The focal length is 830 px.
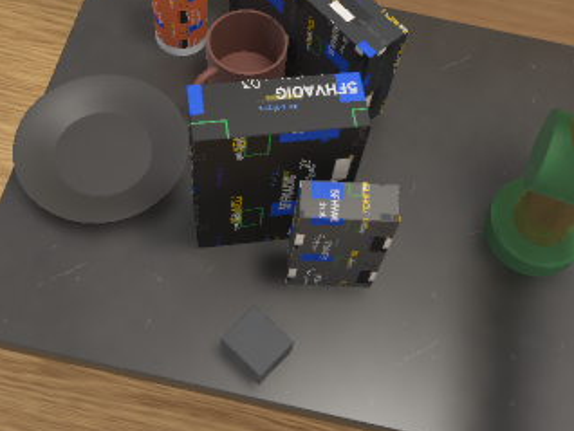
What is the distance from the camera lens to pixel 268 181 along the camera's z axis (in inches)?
30.88

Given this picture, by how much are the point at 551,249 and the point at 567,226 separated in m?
0.052

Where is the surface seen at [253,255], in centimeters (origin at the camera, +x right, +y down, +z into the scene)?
(-3.6, 4.3, 90.6)

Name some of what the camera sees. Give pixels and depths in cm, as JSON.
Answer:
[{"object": "plate", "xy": [100, 148], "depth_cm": 94.4}, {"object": "mug", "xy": [244, 49], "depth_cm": 101.4}, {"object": "box", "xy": [269, 150], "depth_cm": 73.1}]

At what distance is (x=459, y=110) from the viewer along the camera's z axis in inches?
39.67

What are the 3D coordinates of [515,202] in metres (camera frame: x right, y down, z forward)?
(0.253, -0.014, 0.918)

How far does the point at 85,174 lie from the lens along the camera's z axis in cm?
92.9

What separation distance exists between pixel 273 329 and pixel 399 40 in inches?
12.83

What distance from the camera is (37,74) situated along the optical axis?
6.770 ft

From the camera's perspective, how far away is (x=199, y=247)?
2.964 feet

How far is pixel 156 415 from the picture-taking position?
68.04 inches

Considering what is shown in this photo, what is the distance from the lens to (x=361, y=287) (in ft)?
2.951

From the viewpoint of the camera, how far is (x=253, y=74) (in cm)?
91.2

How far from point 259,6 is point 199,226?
0.283 metres
